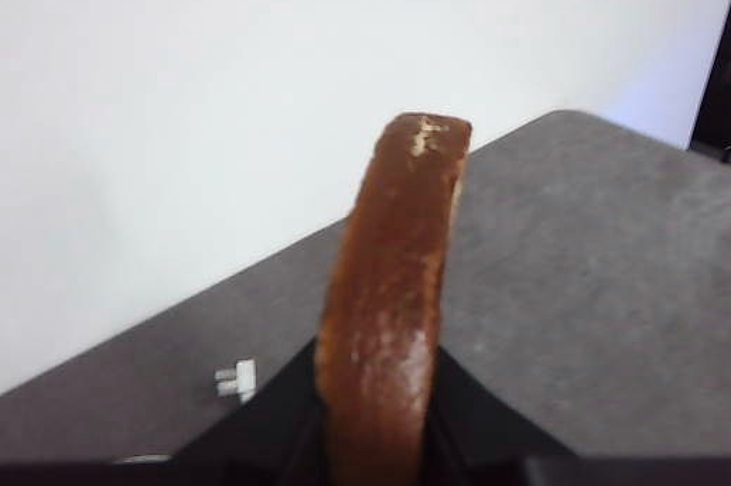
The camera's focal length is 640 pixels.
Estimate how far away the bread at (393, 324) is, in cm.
8.8
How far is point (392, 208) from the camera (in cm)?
9.5
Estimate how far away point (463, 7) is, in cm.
86.7
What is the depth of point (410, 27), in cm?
81.5
